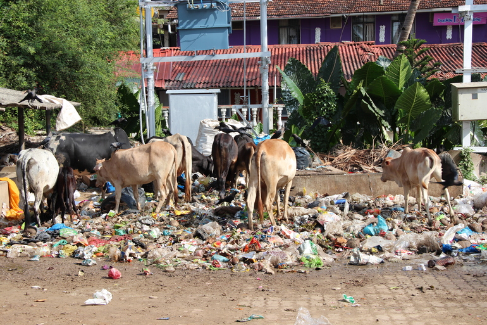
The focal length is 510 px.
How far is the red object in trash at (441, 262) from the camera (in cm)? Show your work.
Edges: (427, 265), (454, 259)
Physical span ≈ 35.2 cm
Span in the image = sqrt((454 - 427)^2 + (265 - 259)^2) = 28 px
Depth = focal length * physical span / span in the image = 510 * 35.2 / 28 = 641.1 cm
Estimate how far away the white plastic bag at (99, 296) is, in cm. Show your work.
Edges: (84, 301), (110, 301)
Physical span ≈ 25.9 cm
Span in the image = 110 - 84 = 26 px
Depth = focal length * physical span / span in the image = 510 * 25.9 / 26 = 508.0 cm
